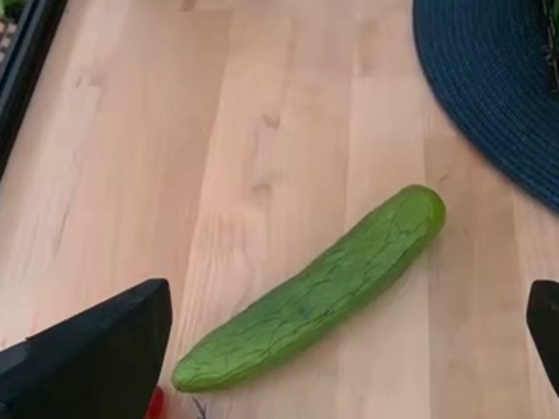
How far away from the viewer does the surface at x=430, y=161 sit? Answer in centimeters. I'd estimate 29.6 centimeters.
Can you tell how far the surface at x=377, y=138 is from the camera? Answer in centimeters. 31.2 centimeters, roughly.
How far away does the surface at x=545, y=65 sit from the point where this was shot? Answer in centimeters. 30.2 centimeters.
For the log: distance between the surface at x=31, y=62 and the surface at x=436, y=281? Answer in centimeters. The distance is about 35.3 centimeters.
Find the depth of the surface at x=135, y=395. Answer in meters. 0.091 meters.
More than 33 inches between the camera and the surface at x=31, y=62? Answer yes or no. no
